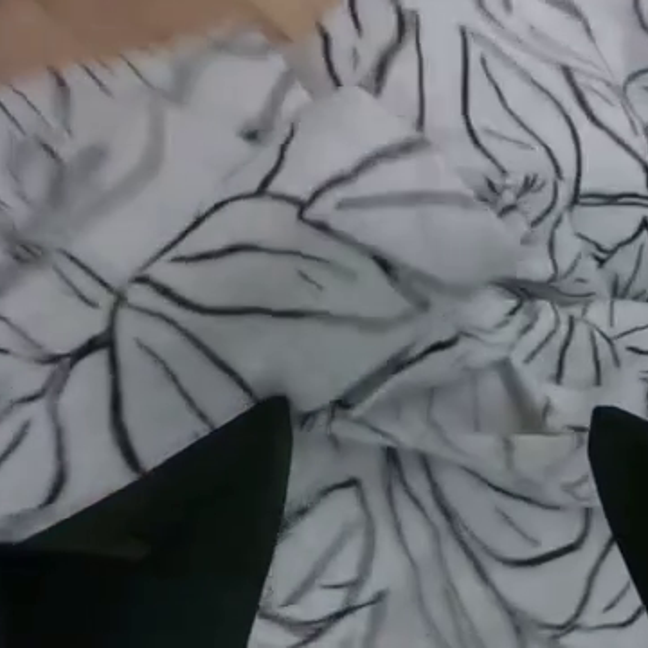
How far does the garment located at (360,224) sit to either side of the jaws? left: 1.5 centimeters
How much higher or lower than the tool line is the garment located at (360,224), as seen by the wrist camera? up: 3.8 centimeters
